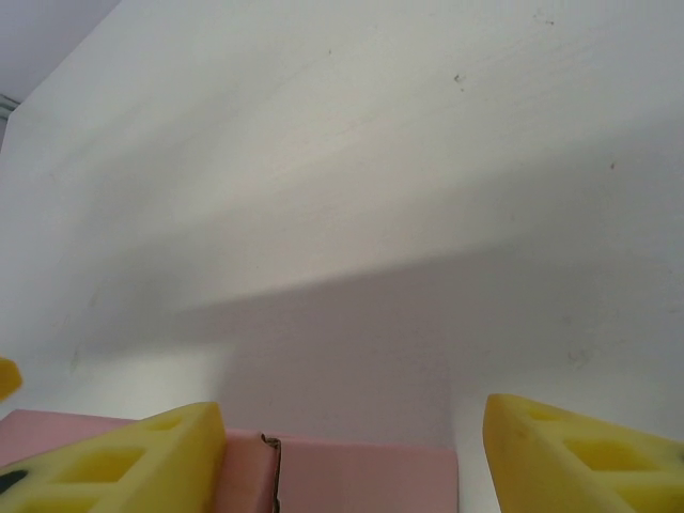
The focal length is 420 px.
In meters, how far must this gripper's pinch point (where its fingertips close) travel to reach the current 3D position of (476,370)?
0.084

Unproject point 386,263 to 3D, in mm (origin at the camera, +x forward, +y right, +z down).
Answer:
(196, 20, 3)

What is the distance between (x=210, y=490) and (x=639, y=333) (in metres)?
0.136

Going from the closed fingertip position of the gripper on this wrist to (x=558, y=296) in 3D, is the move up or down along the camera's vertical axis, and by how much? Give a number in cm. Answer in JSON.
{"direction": "up", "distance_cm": 2.1}

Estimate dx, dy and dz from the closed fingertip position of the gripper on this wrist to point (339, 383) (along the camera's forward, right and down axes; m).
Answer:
(0.100, -0.003, 0.023)

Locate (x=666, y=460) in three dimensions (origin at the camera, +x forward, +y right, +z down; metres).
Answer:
(0.063, 0.049, 0.031)

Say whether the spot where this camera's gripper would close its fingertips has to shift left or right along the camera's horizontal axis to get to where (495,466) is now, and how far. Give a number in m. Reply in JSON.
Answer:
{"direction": "right", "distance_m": 0.031}

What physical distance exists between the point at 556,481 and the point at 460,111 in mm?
167

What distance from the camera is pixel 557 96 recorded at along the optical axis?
169 mm

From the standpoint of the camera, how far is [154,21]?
0.419m

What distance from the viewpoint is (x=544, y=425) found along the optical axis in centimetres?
7.5

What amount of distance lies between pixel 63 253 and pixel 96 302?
102mm

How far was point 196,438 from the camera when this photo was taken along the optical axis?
0.079 meters

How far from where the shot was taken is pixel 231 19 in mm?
332

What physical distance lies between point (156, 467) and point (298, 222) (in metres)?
0.177

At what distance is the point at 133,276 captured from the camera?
0.321m

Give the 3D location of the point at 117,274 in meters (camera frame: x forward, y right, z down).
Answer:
(0.335, -0.184, 0.015)

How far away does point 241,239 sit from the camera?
25.9 cm

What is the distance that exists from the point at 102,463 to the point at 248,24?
0.325 m

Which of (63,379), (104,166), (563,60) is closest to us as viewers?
(563,60)

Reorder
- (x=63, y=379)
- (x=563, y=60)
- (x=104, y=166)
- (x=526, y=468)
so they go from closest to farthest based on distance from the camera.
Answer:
(x=526, y=468) < (x=563, y=60) < (x=63, y=379) < (x=104, y=166)

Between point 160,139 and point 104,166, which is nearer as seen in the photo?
point 160,139

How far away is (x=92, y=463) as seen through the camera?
0.071 meters

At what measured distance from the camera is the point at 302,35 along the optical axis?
0.274m

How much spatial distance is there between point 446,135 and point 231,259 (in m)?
0.146

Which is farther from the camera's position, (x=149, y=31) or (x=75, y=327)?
(x=149, y=31)
